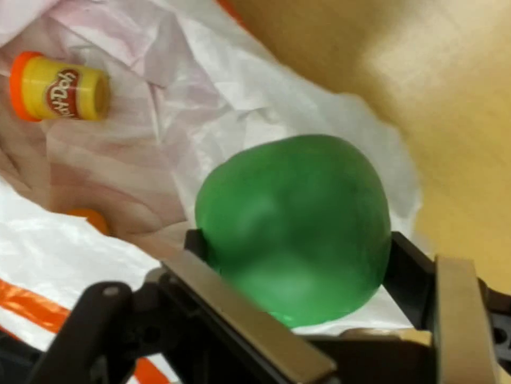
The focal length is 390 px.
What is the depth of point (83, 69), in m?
0.28
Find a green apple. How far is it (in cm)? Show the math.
Position in the image: (294, 213)
Edge pixels: (274, 141), (319, 323)
Size in pixels = sqrt((319 - 274)^2 + (323 - 141)^2) = 187 px
Actual size ≈ 7.0 cm
Depth = focal length * actual size / size in pixels = 390 * 7.0 / 187 = 14.6 cm
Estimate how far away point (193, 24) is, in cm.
22.1
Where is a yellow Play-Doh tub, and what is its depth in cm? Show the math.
Position in the image: (89, 88)
Edge pixels: (59, 61), (59, 118)
Size in pixels = 118 - 61 = 57 px
Actual size ≈ 4.0 cm
Depth = focal length * actual size / size in pixels = 390 * 4.0 / 57 = 27.4 cm
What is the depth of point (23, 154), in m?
0.36
